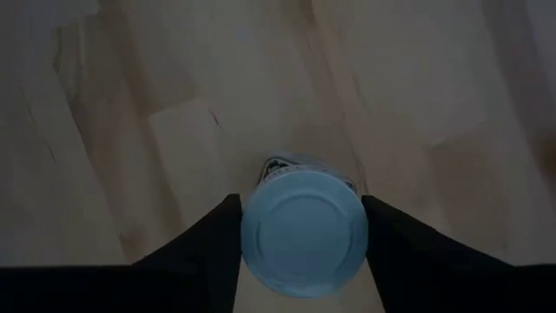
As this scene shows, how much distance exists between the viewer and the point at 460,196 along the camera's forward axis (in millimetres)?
203

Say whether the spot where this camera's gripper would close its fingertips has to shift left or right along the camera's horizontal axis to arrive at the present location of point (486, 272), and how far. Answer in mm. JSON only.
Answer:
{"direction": "right", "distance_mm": 26}

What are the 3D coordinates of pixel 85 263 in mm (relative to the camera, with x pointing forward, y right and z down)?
(210, -146, 78)

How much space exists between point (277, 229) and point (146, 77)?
0.533 ft

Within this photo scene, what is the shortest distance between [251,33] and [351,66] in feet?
0.240

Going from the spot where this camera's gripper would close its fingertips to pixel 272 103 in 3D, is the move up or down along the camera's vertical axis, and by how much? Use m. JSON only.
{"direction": "up", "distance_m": 0.058}

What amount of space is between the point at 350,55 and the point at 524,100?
126 mm

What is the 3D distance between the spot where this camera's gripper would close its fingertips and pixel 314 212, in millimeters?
14

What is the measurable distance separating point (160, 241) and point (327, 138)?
143mm

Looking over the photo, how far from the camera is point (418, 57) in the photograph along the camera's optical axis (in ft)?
0.642

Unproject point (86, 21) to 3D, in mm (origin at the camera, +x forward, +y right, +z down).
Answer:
(199, -137, -97)

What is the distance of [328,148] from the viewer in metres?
0.201

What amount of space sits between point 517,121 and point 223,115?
20.7 cm

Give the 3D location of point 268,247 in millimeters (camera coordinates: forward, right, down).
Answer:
(96, -4, 30)

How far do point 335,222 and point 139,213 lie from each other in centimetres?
16.7

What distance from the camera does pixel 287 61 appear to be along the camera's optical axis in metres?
0.197

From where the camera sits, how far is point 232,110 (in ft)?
0.658

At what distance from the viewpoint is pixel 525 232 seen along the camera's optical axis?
204 mm

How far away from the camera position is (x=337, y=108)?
0.199 meters

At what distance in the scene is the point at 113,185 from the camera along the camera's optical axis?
0.676ft

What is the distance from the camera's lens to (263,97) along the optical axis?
0.200 metres

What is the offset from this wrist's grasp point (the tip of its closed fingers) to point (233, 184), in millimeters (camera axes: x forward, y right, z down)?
(95, -44, 0)
